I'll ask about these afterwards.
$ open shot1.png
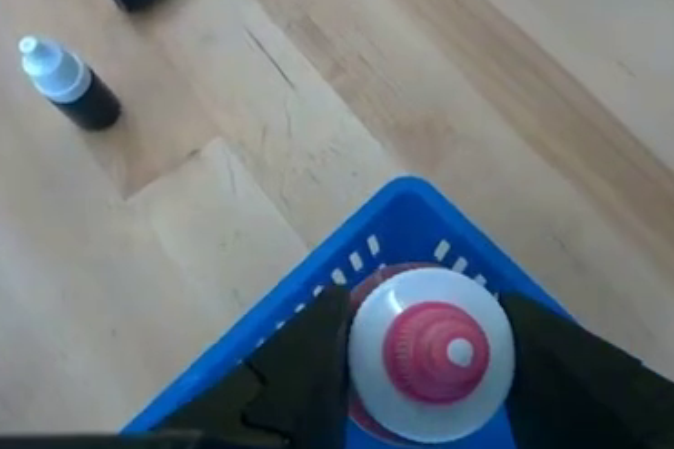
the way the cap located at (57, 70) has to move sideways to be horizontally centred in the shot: right.
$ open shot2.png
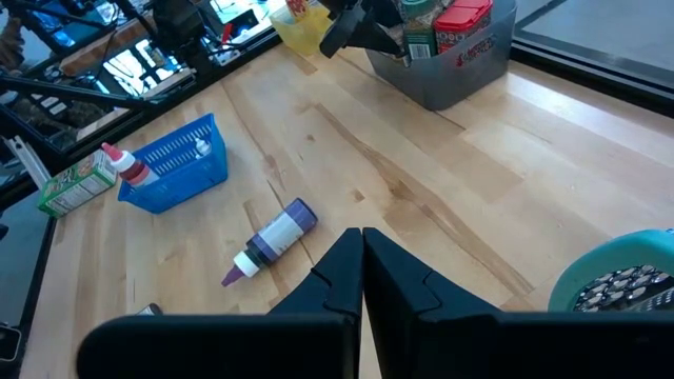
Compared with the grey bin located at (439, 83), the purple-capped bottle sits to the left in the photo.
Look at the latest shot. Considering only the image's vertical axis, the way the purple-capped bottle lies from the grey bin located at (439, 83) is down.
